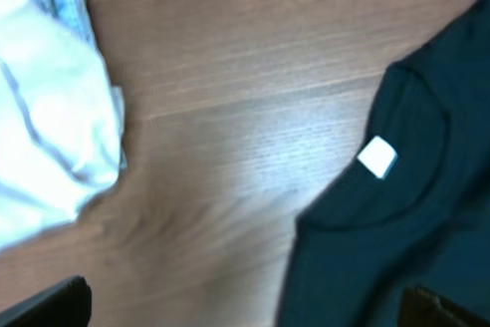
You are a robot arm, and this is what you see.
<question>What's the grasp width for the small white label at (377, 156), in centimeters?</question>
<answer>3.1 centimeters.</answer>
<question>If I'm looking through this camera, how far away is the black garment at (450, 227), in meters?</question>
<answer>0.309 meters.</answer>
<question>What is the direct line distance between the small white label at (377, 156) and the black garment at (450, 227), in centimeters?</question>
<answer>9.9 centimeters.</answer>
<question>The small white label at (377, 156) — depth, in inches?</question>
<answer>12.1 inches.</answer>
